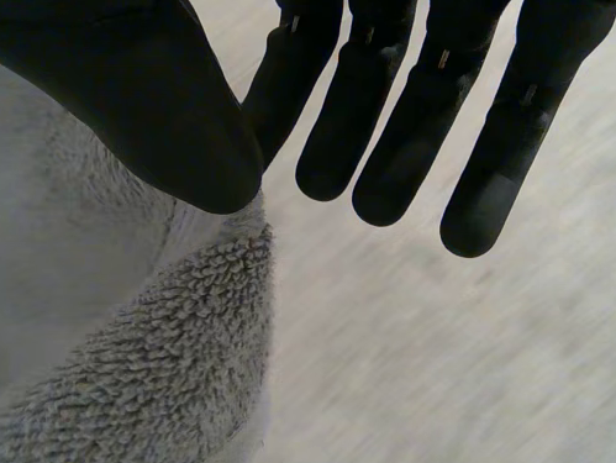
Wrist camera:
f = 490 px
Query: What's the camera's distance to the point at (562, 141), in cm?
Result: About 60 cm
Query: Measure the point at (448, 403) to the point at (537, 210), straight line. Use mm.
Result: About 253 mm
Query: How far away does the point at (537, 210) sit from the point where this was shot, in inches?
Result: About 23 in
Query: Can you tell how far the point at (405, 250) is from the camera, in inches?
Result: About 22 in
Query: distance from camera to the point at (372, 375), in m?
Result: About 0.52 m
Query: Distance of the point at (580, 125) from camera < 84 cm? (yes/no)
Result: Yes
